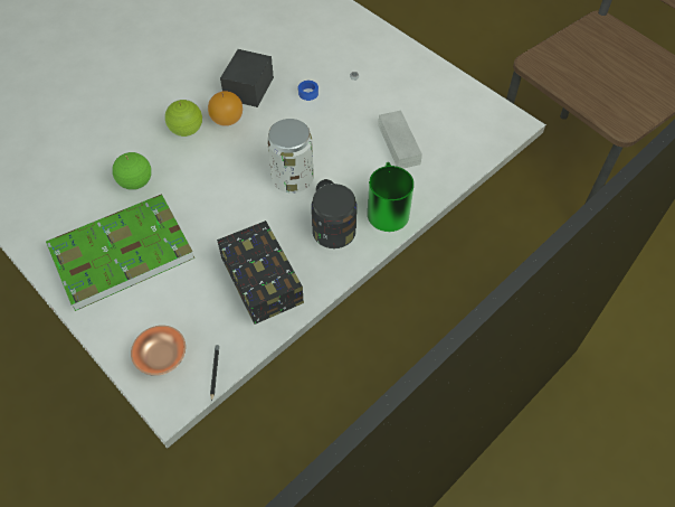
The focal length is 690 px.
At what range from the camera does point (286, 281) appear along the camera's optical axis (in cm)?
126.5

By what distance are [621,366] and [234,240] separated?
4.233ft

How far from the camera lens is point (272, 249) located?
130.4 cm

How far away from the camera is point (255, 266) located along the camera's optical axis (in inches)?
50.48

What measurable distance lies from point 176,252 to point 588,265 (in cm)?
75.6

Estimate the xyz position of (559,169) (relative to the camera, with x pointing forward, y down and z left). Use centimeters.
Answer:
(243.4, -29.6, -78.1)

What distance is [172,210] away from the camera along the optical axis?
143.4 centimetres

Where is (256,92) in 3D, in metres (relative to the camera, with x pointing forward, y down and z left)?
(1.565, -0.364, 0.184)

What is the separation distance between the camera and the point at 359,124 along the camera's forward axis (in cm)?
157.1

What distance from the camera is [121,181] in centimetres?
142.0

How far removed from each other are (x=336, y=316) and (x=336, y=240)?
787 millimetres

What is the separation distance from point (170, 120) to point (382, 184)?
1.589 ft

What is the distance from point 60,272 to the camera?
132.2cm

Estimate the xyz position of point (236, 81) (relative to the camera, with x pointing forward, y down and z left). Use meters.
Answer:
(1.552, -0.386, 0.227)

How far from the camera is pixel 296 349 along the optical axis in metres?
2.045

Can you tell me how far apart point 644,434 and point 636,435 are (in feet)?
0.074

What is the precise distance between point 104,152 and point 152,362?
53.2cm

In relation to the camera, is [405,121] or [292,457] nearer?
[405,121]

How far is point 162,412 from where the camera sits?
47.00 inches
